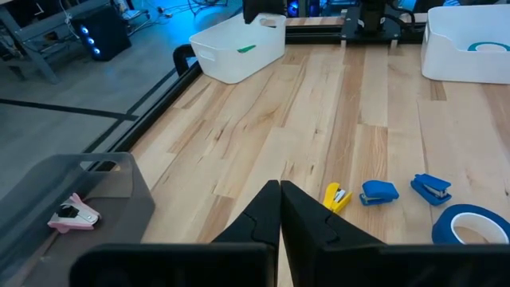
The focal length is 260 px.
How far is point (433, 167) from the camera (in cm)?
32.7
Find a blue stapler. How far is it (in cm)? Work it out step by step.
Pixel: (379, 194)
Edge pixels: (377, 180), (380, 203)
Size in pixels = √((380 - 377)² + (203 - 180)²) = 23 px
Physical size ≈ 2.7 cm
Depth = focal length × physical size / size in pixels = 260 × 2.7 / 23 = 30.5 cm
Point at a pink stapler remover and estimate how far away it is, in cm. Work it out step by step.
Pixel: (75, 216)
Edge pixels: (63, 233), (86, 206)
Size in pixels = √((86 - 63)² + (233 - 206)²) = 35 px
Physical size ≈ 4.3 cm
Depth = focal length × physical size / size in pixels = 260 × 4.3 / 35 = 31.9 cm
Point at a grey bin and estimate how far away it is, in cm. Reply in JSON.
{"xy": [40, 251], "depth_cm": 31.2}
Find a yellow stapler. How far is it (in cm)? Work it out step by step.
Pixel: (337, 198)
Edge pixels: (326, 191), (346, 204)
Size in pixels = √((346 - 326)² + (204 - 191)²) = 24 px
Physical size ≈ 2.6 cm
Depth = focal length × physical size / size in pixels = 260 × 2.6 / 24 = 28.2 cm
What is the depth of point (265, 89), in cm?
51.9
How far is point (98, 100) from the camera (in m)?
2.40
